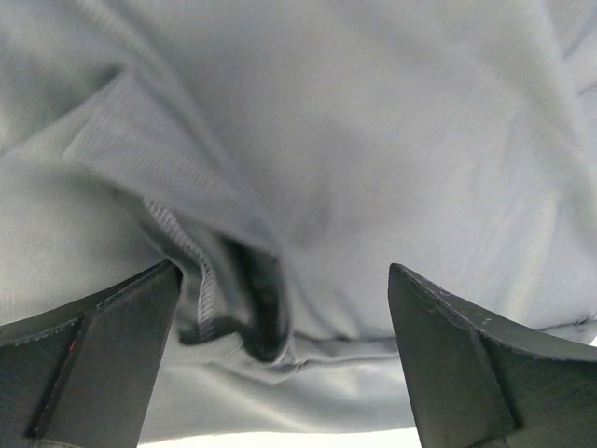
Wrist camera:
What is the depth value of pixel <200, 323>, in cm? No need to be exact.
16 centimeters
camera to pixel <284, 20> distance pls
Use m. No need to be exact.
0.12 meters
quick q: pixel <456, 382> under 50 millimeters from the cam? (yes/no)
no
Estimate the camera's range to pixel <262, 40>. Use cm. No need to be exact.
12 centimeters
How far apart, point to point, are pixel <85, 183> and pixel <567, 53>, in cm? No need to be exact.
22 centimeters
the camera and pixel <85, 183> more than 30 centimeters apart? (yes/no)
no
